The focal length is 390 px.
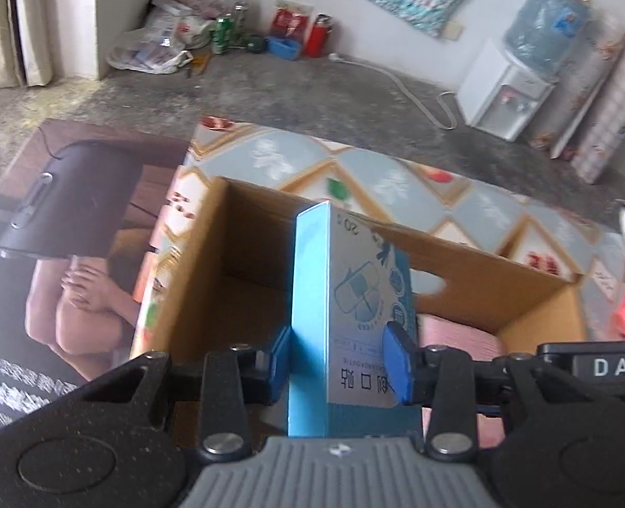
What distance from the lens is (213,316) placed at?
28.7cm

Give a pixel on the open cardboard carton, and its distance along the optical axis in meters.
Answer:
(480, 265), 0.260 meters

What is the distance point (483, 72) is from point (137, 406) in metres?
1.715

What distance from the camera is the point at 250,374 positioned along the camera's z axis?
3.92 inches

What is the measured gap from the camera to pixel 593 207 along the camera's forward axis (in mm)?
1455

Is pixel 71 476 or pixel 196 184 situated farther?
pixel 196 184

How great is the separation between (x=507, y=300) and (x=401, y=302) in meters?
0.170

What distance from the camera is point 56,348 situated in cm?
28.2

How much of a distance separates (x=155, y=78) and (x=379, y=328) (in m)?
1.345

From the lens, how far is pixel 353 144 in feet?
3.984

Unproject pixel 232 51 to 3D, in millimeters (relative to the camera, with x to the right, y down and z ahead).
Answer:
(-330, -806, 1379)

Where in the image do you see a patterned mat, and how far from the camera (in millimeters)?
(387,182), 442 millimeters

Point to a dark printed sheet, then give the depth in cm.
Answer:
(50, 280), 31.1 cm

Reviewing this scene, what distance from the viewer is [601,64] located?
116.8 centimetres

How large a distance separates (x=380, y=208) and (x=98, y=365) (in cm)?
32.3

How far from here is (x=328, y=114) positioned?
127.6cm

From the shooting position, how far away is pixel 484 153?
4.597ft

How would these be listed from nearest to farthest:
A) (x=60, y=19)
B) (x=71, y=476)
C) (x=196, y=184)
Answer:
(x=71, y=476), (x=196, y=184), (x=60, y=19)

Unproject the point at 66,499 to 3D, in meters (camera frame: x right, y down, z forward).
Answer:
(-0.038, 0.037, 0.040)

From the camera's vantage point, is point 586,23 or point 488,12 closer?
point 586,23

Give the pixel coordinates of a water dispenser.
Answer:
[506, 94]
